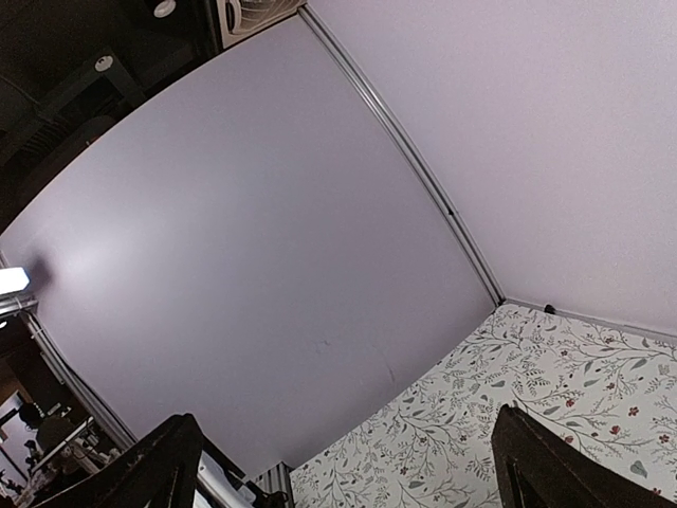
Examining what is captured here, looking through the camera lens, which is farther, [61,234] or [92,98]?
[92,98]

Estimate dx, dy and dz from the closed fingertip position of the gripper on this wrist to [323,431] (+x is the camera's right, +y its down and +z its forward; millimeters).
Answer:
(-44, 409, 754)

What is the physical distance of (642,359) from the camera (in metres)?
0.423

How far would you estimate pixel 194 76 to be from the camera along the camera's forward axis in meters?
0.757

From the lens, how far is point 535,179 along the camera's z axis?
0.563 meters

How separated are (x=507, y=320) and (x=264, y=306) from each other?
58.0 cm

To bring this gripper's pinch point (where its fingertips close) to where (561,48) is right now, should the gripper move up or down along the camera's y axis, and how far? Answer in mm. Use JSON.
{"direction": "up", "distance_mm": 317}

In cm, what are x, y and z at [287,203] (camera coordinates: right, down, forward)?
(-12.1, -10.9, 81.8)

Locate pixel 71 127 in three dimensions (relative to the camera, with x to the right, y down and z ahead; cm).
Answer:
(-224.9, -103.8, 232.1)

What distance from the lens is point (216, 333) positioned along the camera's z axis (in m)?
0.788

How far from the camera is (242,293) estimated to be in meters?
0.801

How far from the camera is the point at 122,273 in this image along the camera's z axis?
0.735 metres

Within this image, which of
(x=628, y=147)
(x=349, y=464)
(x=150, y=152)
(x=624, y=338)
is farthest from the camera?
(x=150, y=152)

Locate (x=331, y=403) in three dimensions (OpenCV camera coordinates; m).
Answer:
(-0.020, 0.382, 0.851)

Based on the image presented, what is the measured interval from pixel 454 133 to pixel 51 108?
9.177ft

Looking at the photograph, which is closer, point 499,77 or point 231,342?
point 499,77

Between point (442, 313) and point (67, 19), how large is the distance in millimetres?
2708

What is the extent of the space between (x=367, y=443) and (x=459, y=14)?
84.9 centimetres

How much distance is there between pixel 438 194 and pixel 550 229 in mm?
330

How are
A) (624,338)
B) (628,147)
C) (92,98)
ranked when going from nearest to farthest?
1. (628,147)
2. (624,338)
3. (92,98)

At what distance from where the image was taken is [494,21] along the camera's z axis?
16.53 inches

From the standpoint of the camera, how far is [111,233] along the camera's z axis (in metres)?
0.726

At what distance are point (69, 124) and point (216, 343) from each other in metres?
2.750

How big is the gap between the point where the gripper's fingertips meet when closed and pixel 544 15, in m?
0.508

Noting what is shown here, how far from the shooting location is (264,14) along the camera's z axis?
7.434 ft

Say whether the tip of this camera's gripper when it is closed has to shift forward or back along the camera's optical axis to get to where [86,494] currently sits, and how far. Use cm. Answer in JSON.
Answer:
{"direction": "back", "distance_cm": 4.3}

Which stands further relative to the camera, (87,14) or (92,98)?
(92,98)
